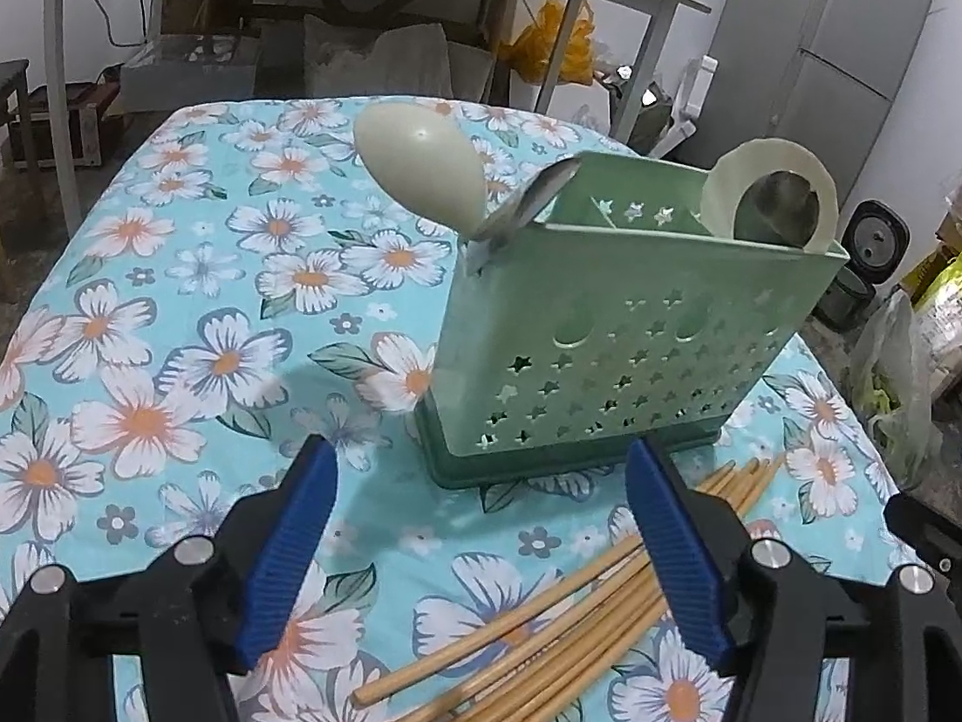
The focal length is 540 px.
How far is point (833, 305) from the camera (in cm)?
147.2
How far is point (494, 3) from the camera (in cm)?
163.3
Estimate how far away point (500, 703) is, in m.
0.158
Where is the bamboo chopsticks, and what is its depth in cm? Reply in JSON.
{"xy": [562, 619], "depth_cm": 19.1}
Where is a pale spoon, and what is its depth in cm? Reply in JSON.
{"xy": [423, 174], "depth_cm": 18.7}
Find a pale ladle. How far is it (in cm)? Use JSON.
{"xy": [772, 200], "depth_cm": 19.5}
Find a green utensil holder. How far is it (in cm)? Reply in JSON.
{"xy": [615, 331], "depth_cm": 20.0}
